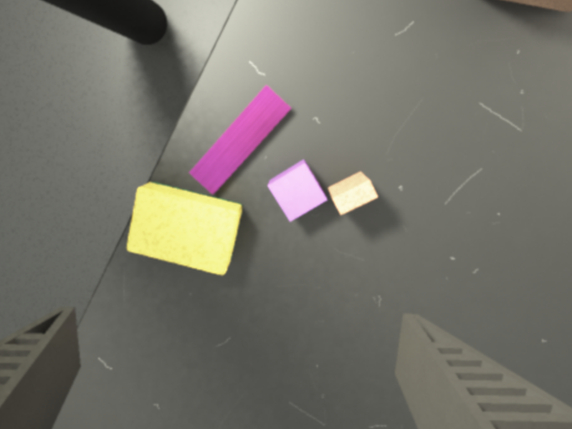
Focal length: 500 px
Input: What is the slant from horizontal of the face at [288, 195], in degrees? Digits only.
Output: 0
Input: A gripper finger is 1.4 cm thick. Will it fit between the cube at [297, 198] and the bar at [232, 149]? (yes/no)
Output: yes
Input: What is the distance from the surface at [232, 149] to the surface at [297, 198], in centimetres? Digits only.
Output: 7.5
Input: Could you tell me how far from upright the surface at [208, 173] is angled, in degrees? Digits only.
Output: 90
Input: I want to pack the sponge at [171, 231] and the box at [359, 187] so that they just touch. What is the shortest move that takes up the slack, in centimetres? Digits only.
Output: 8.0
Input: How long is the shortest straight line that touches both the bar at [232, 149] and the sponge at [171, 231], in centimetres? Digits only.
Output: 0.4
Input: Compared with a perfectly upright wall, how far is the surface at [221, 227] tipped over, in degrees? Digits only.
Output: 90
